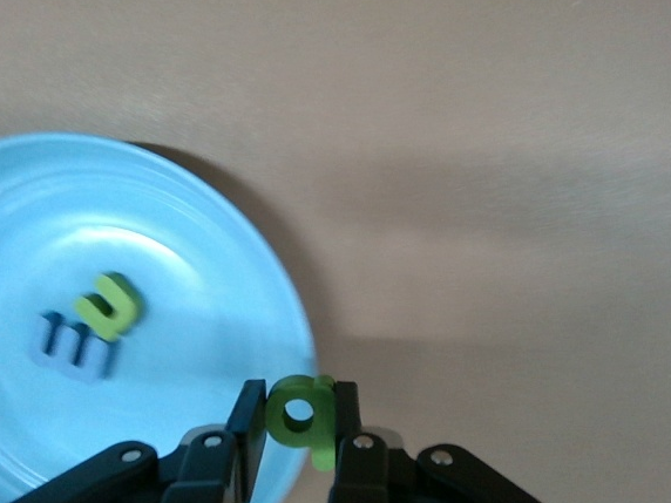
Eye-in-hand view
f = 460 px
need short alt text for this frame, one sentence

A black gripper holds a green letter beside a blue plate with two more letters on it.

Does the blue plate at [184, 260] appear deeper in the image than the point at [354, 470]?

Yes.

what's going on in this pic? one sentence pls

A gripper is pinching a green letter at the edge of a round blue plate that has a green letter and a blue letter lying on it.

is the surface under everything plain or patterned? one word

Plain

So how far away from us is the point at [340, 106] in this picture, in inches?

Roughly 7.6 inches from the viewpoint.

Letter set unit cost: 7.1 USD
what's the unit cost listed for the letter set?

7.1 USD

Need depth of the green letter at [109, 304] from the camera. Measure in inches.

That's 8.0 inches.

